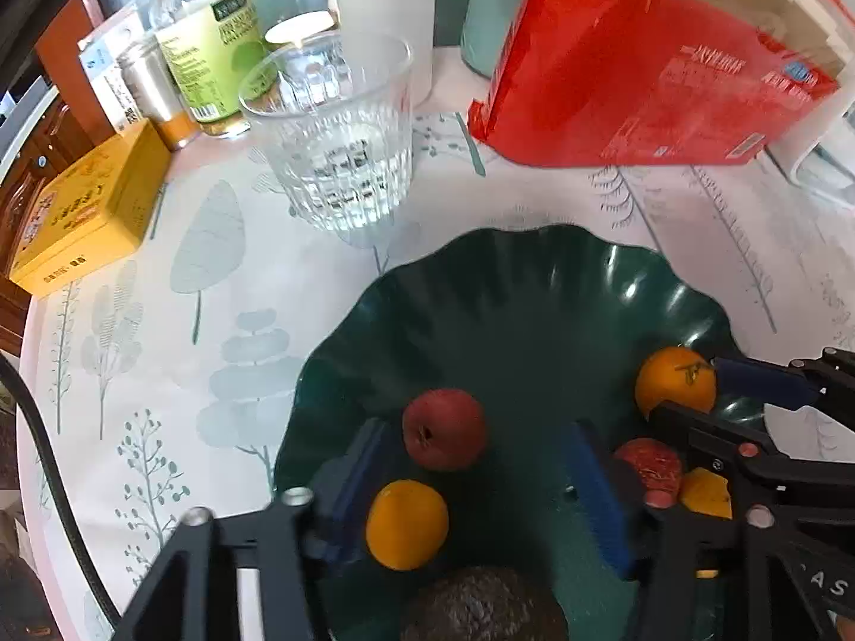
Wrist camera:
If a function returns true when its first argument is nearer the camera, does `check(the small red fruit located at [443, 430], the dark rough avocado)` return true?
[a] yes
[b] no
[b]
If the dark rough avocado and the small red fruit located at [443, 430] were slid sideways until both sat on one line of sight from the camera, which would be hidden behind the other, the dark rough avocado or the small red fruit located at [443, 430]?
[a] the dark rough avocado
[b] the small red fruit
[b]
